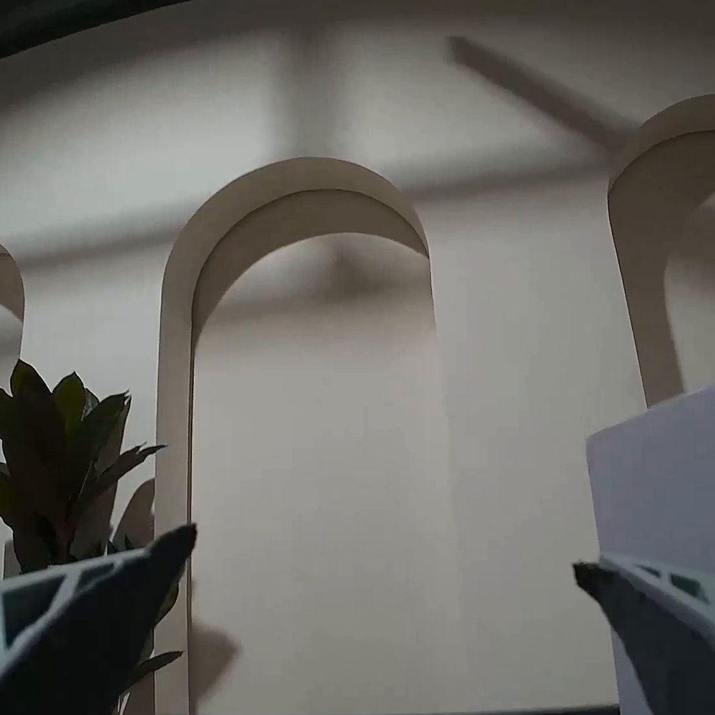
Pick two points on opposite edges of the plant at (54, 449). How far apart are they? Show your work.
Actual span ≈ 42.6 cm
Edge pixels: (13, 546), (83, 385)
Apparent span = sqrt((83 - 13)^2 + (546 - 385)^2) = 176 px
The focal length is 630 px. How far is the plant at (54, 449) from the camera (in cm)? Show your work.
Depth = focal length * actual span / apparent span = 630 * 42.6 / 176 = 152.5 cm
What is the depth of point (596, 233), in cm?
164.3
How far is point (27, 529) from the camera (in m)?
1.462
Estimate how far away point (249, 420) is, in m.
1.887
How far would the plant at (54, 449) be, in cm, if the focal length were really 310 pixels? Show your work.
Depth = focal length * actual span / apparent span = 310 * 42.6 / 176 = 75.0 cm
